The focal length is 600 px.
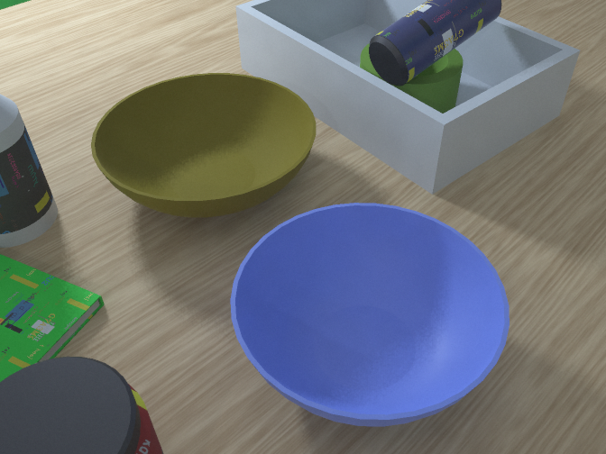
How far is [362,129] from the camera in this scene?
22.97 inches

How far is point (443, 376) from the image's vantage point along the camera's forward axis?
0.389 m

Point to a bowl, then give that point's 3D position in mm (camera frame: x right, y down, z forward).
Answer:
(370,313), at (49, 64, 442)

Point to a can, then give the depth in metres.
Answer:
[427,36], 0.552 metres

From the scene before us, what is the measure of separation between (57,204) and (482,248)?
0.371 m

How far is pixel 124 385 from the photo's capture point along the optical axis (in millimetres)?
299

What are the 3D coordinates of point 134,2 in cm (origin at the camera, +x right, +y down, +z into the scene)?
(-23.5, -31.5, 85.3)

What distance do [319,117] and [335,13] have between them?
190 mm

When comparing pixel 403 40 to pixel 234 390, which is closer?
pixel 234 390

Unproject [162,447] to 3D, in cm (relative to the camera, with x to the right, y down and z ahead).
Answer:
(-8.6, 13.6, 37.6)

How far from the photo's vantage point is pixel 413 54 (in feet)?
1.800

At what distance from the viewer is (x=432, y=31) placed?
1.815 ft

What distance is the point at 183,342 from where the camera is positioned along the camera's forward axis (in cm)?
43.2

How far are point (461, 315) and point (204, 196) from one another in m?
0.250

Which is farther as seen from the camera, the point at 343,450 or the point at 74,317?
the point at 74,317

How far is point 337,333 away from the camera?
0.430 metres

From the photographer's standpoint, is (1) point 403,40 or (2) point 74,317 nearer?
(2) point 74,317

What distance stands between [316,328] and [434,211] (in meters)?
0.166

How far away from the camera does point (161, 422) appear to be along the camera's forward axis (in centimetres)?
38.8
